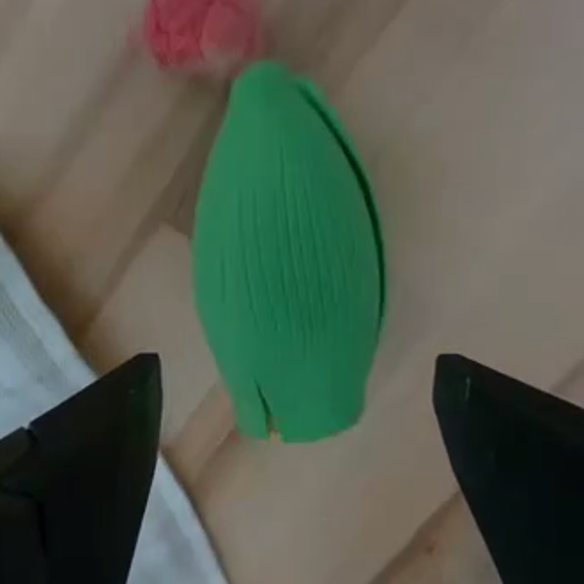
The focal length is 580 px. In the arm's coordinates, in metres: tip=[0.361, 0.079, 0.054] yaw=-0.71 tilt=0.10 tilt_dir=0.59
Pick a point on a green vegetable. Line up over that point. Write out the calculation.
Green vegetable: pixel (289, 271)
Spot straight below the gripper: (288, 341)
Gap right in the picture ≈ 0.000 m
Gap up in the picture ≈ 0.017 m
Picture right, in the arm's axes = (cos(yaw), sin(yaw)) = (cos(-0.71), sin(-0.71)) = (0.758, -0.652)
Picture up, in the arm's axes = (-sin(yaw), cos(yaw)) = (0.652, 0.758)
Move = gap right × picture right + gap up × picture up = 0.000 × (0.758, -0.652) + 0.017 × (0.652, 0.758) = (0.011, 0.013) m
New position = tip + move = (0.361, 0.079) + (0.011, 0.013) = (0.372, 0.092) m
Length of the move = √(0.011² + 0.013²) = 0.017 m
Lined up before moving (within 0.02 m)? 0.017 < 0.02, so yes
